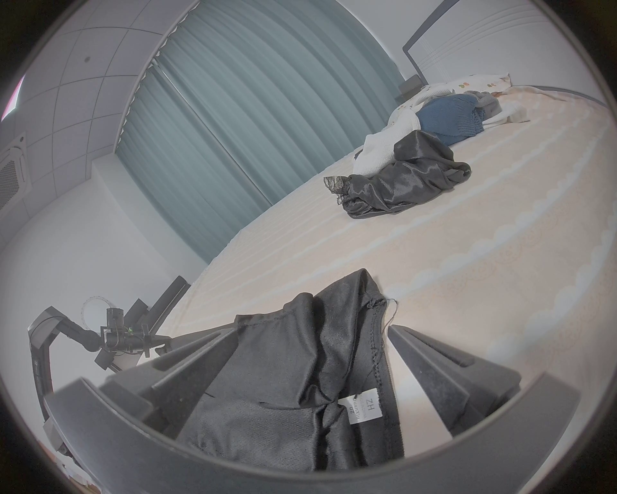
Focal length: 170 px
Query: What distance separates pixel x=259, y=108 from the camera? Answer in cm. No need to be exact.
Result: 116 cm
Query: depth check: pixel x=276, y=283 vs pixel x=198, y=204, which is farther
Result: pixel x=198, y=204
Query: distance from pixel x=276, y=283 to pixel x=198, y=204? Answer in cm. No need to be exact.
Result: 207 cm
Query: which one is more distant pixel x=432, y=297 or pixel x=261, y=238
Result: pixel x=261, y=238
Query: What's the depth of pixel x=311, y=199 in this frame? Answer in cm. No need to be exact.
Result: 60 cm
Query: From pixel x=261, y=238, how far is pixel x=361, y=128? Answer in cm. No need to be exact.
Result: 126 cm
